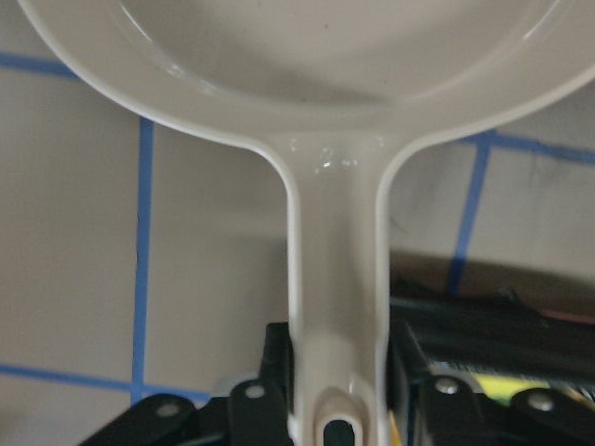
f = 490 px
Determine whether pixel (543, 34) is positioned at a distance of less than 8 centimeters from the camera. (Y/N)
Answer: N
Please report the distance between the lens and pixel (405, 341).
Answer: 13.8 centimeters
What's the distance from my viewpoint to pixel (23, 190)?
Answer: 35.4 centimeters
